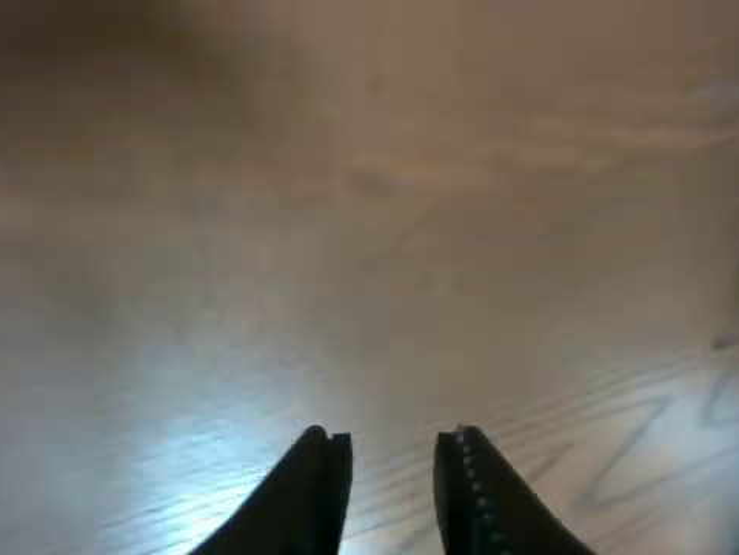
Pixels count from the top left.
Point (217, 233) is how far from the camera, in inches? Roughly is fine. Number only. 9
Point (156, 347) is how far from the camera, in inches? Roughly is fine. Number only. 9
Point (154, 427) is how far from the camera, in inches? Roughly is fine. Number only. 9
Point (200, 67) is how far from the camera, in inches? Roughly is fine. Number only. 9
Point (416, 127) is how far from the camera, in inches? Roughly is fine. Number only. 10
Point (596, 509) is how far from the camera, in inches? Roughly is fine. Number only. 13
Give me the direct distance from point (622, 355) to point (217, 233). Use inches. Roughly is fine. Number only. 11
What's the camera's distance to point (622, 355), in inches? Roughly is fine. Number only. 14
